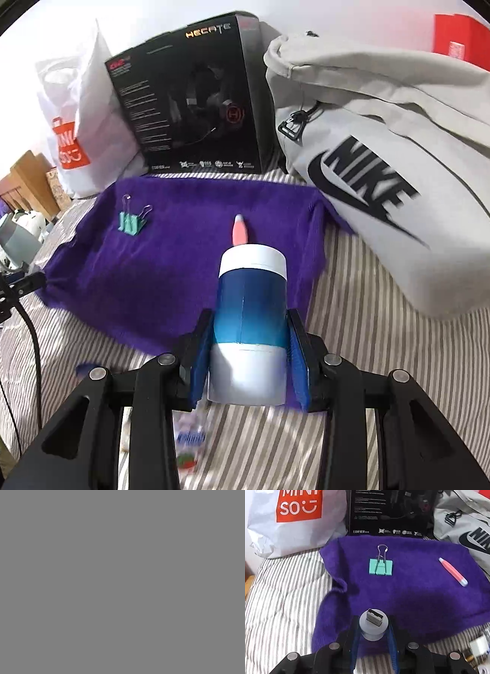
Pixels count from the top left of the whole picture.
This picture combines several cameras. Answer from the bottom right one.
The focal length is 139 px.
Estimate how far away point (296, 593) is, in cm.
21.6
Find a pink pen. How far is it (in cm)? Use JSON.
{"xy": [453, 572], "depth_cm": 27.0}
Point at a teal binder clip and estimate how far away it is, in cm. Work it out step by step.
Pixel: (380, 567)
Endpoints: (370, 558), (392, 560)
Size in the image = √((392 − 370)² + (560 − 558)²) = 22 px
Physical size ≈ 4.0 cm
Distance = focal length × physical size ÷ size in the image = 139 × 4.0 ÷ 22 = 25.3 cm
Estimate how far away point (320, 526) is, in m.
0.238
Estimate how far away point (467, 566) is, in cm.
29.3
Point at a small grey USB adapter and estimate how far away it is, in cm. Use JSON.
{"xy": [373, 624], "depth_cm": 10.0}
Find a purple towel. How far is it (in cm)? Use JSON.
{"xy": [420, 590], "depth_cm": 24.0}
